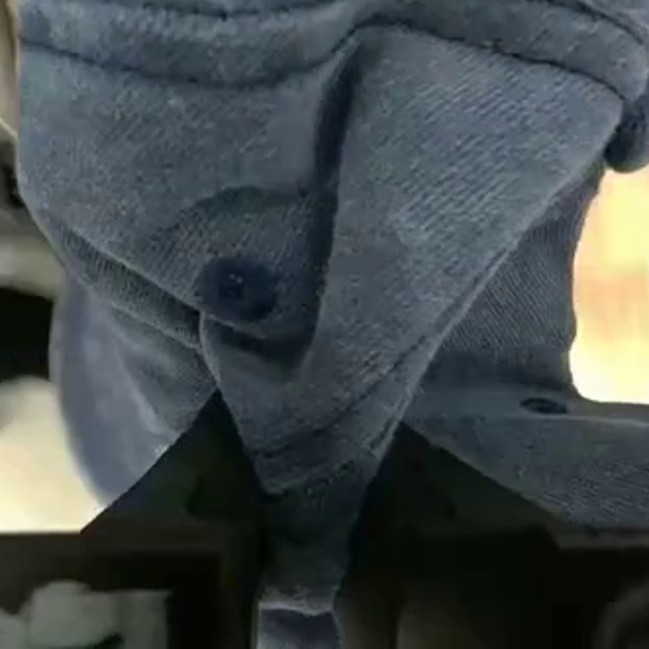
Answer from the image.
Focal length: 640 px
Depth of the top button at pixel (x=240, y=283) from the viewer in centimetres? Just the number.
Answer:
9
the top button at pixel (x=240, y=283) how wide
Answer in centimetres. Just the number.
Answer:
1
